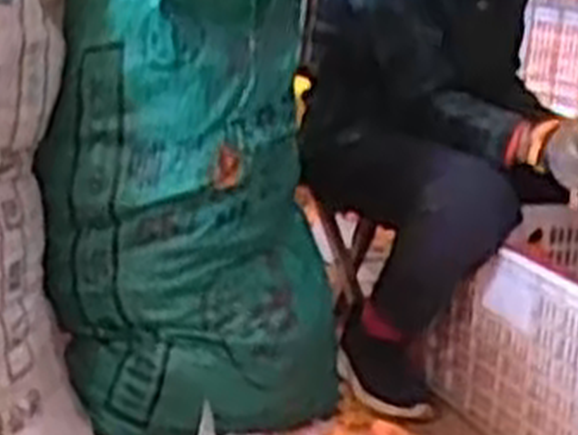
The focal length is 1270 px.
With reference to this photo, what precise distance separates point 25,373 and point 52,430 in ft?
0.27

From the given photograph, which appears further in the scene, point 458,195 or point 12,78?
point 458,195

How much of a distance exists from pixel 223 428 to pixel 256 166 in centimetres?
33.0

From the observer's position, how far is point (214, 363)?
158.3 centimetres

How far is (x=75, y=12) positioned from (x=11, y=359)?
16.26 inches

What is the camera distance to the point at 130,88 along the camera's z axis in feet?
5.03

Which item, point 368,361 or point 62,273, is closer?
point 62,273

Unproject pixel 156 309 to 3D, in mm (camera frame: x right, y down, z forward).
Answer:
(-164, 114, 1579)

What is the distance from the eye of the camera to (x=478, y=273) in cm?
177.9

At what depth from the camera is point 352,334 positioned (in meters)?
1.95

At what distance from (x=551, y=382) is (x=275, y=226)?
1.352 ft

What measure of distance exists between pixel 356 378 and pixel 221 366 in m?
0.37

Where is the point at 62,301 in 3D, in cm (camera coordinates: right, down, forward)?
(-28.2, 10.4, 160.1)

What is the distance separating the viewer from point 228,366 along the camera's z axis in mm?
1596

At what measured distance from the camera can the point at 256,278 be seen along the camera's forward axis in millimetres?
1619

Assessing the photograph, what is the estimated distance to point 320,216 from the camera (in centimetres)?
219.0

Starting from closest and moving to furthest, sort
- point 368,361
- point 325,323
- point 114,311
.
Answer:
point 114,311
point 325,323
point 368,361

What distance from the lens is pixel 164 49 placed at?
1.51m

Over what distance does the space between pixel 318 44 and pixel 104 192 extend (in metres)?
0.54

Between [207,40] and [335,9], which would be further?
[335,9]

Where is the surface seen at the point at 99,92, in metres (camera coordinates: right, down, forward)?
(-0.228, -0.151, 1.536)

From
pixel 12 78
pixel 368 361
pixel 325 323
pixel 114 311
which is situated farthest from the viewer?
pixel 368 361

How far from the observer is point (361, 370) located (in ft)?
6.33
